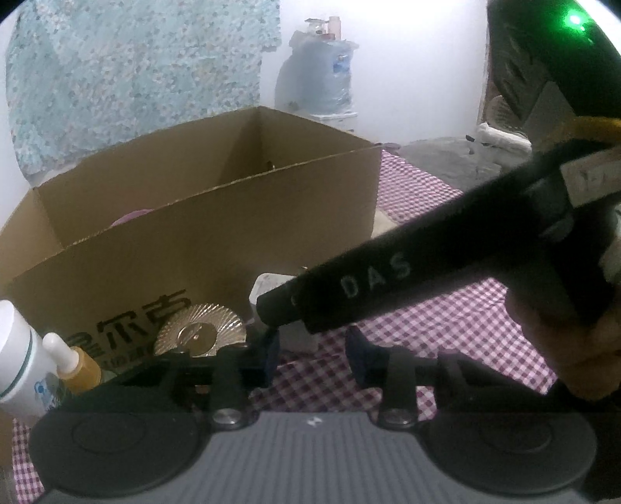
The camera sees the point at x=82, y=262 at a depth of 5.3 in.
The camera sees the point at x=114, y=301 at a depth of 6.2 in.
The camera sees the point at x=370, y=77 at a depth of 59.2 in.
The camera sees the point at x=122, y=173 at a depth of 11.6 in.
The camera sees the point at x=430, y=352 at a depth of 8.1 in.
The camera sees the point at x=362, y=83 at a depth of 59.4 in.
